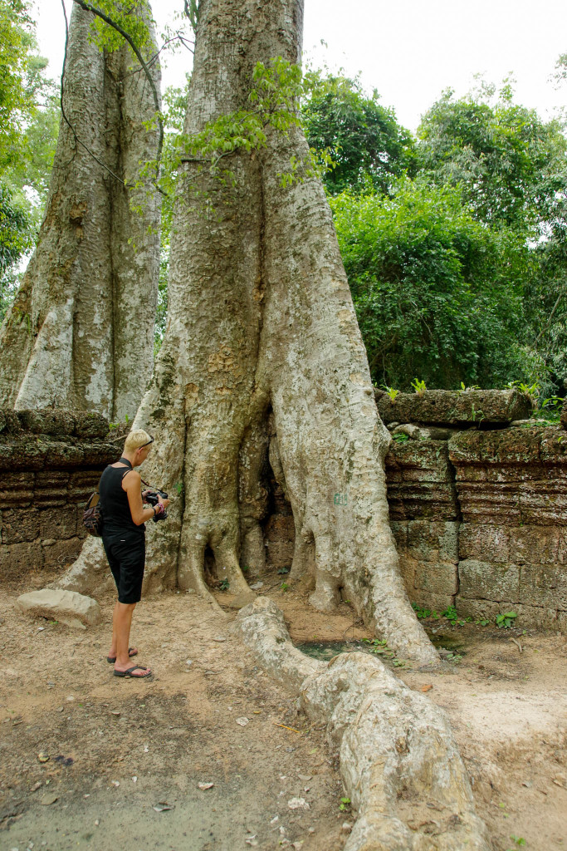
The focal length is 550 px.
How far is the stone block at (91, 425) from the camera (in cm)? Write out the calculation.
Edge pixels: (74, 430), (109, 430)
Actual size ≈ 27.2 cm
Size in the image = 109 − 74 = 35 px
Distance from the camera = focal length × actual size / size in the image = 550 × 27.2 / 35 = 427.4 cm
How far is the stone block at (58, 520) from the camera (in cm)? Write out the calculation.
Edge pixels: (39, 522), (77, 522)
Actual size ≈ 28.0 cm
Size in the image = 77 − 39 = 38 px
Distance from the camera = focal length × actual size / size in the image = 550 × 28.0 / 38 = 405.3 cm
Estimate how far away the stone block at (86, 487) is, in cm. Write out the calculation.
Edge pixels: (85, 470), (85, 503)
Actual size ≈ 25.2 cm
Size in the image = 503 − 470 = 33 px
Distance from the camera = focal length × actual size / size in the image = 550 × 25.2 / 33 = 420.0 cm
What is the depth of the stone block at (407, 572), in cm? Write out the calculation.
Edge pixels: (407, 549), (410, 601)
Actual size ≈ 37.1 cm
Size in the image = √((410 − 407)² + (601 − 549)²) = 52 px
Distance from the camera = focal length × actual size / size in the image = 550 × 37.1 / 52 = 392.4 cm
